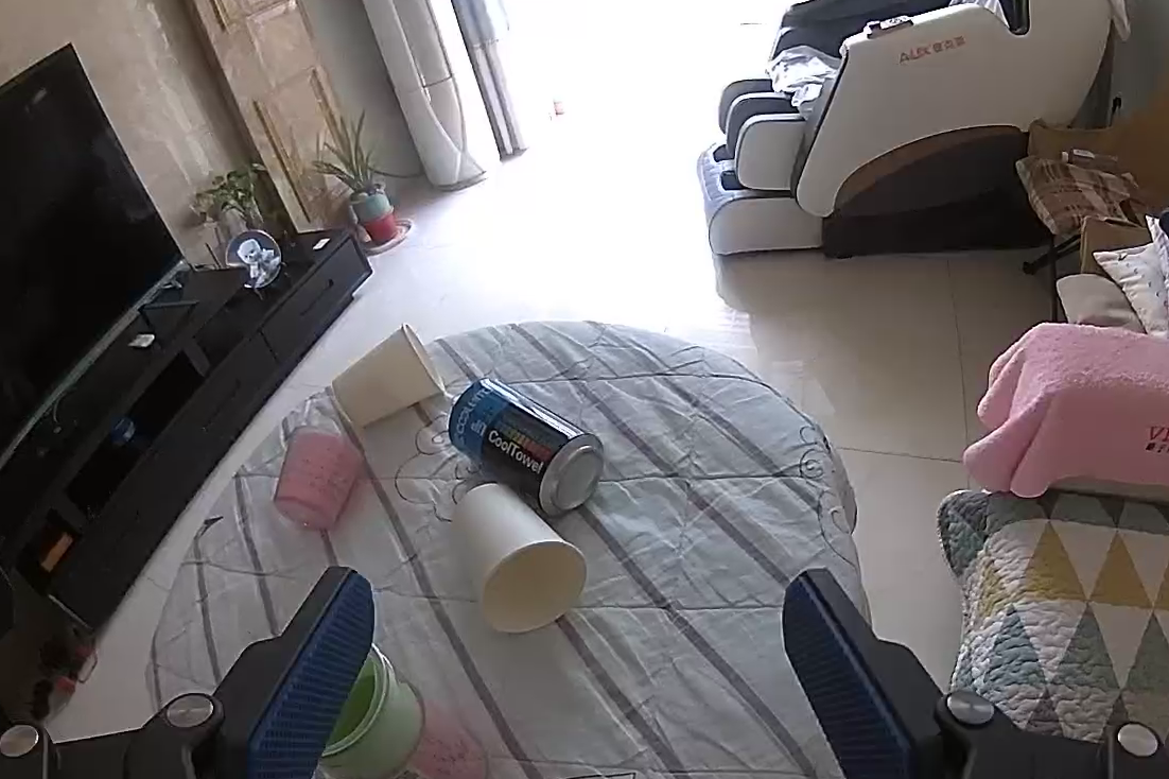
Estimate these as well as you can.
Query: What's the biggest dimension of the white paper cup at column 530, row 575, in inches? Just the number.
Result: 3.9
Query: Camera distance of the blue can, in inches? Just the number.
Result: 18.2
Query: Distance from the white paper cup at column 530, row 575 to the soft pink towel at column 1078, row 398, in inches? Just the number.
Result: 26.5
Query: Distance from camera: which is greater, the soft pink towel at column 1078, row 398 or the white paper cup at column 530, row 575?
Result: soft pink towel
